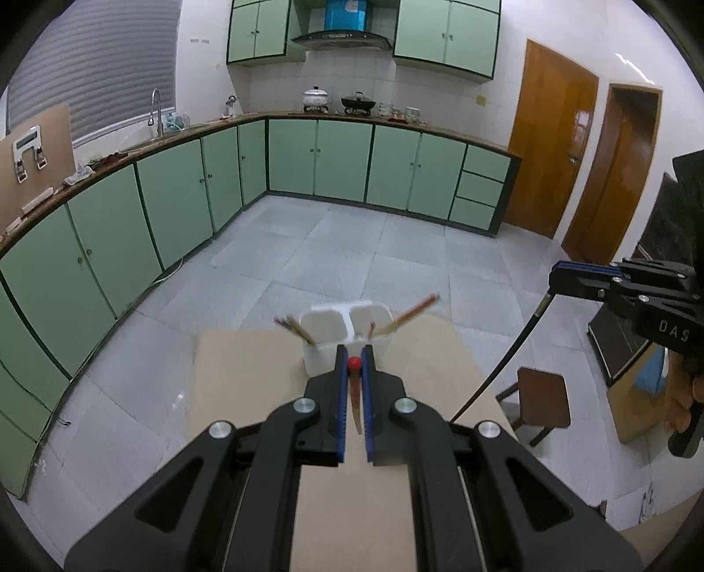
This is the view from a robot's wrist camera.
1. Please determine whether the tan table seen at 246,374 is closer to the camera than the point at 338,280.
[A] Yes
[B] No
[A] Yes
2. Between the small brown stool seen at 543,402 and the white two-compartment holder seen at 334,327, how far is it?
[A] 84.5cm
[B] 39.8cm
[A] 84.5cm
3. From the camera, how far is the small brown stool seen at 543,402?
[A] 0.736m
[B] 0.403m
[A] 0.736m
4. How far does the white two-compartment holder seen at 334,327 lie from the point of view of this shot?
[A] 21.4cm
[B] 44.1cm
[B] 44.1cm
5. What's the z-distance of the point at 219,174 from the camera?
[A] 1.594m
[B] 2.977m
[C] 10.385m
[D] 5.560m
[A] 1.594m
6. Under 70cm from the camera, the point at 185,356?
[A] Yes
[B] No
[B] No
